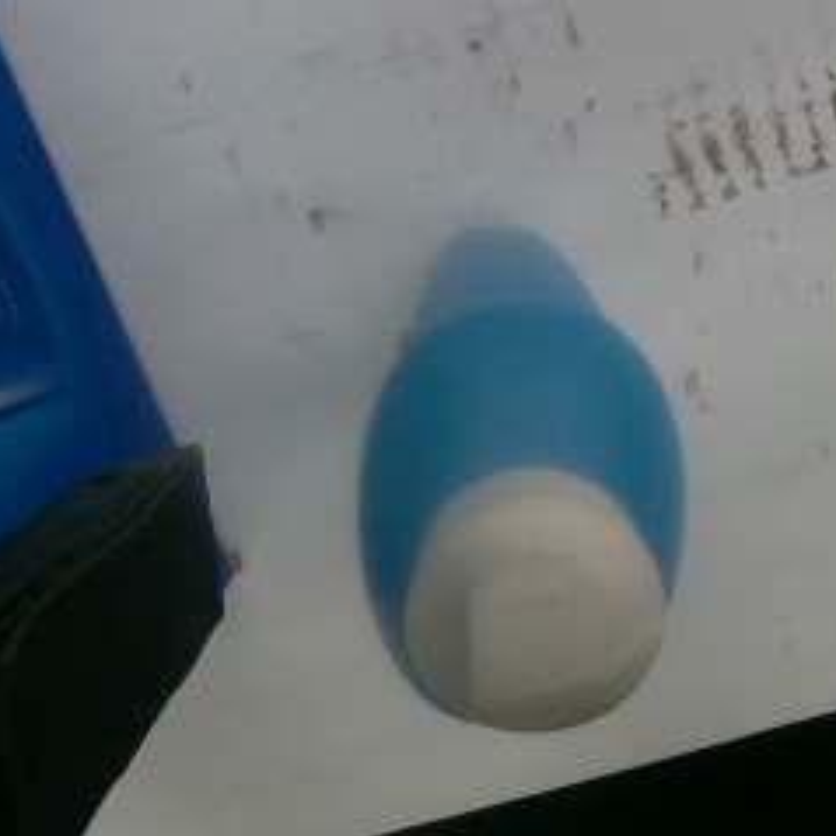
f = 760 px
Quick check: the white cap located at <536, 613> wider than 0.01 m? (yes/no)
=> Yes
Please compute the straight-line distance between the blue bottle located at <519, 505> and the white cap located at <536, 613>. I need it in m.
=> Roughly 0.013 m
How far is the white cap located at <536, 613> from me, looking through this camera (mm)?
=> Roughly 87 mm
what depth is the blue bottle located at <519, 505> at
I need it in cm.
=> Roughly 9.3 cm
